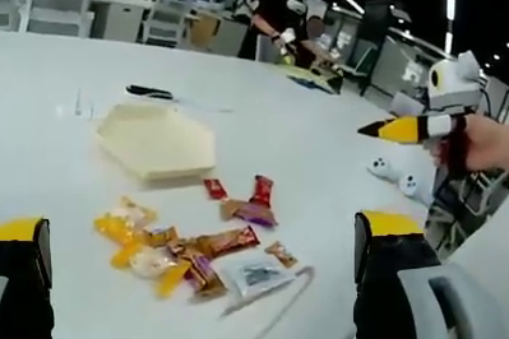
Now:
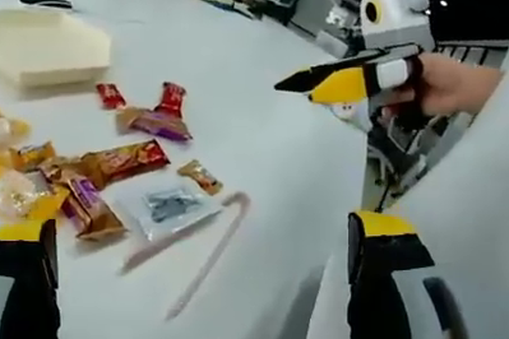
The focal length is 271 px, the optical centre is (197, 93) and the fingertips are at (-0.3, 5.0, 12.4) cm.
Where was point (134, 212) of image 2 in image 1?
[234, 278]
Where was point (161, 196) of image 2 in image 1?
[252, 268]
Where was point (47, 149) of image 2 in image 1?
[172, 232]
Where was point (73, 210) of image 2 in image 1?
[193, 276]
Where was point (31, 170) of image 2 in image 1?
[159, 245]
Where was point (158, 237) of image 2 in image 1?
[249, 295]
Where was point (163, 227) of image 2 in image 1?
[253, 288]
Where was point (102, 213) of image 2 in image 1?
[213, 278]
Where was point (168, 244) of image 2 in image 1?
[255, 300]
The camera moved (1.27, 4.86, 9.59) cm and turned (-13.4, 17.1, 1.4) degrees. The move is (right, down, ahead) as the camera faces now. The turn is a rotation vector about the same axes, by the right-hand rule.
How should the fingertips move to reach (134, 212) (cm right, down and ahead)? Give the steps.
Same point in image 1: (234, 278)
Lens distortion: too large to triangulate
Depth by eye ≈ 18.9 cm
Right of the camera ≈ -4.8 cm
Down from the camera ≈ 9.1 cm
Offset = (right, down, depth) − fingertips = (-4.8, 9.1, 18.9) − (-0.3, 5.0, 12.4) = (-4.5, 4.1, 6.5) cm
Would closing now pinch that exact spot? no
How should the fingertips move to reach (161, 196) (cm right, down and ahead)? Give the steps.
Same point in image 1: (252, 268)
Lens distortion: too large to triangulate
Depth by eye ≈ 21.3 cm
Right of the camera ≈ -3.0 cm
Down from the camera ≈ 8.6 cm
Offset = (right, down, depth) − fingertips = (-3.0, 8.6, 21.3) − (-0.3, 5.0, 12.4) = (-2.7, 3.6, 8.9) cm
Would closing now pinch that exact spot? no
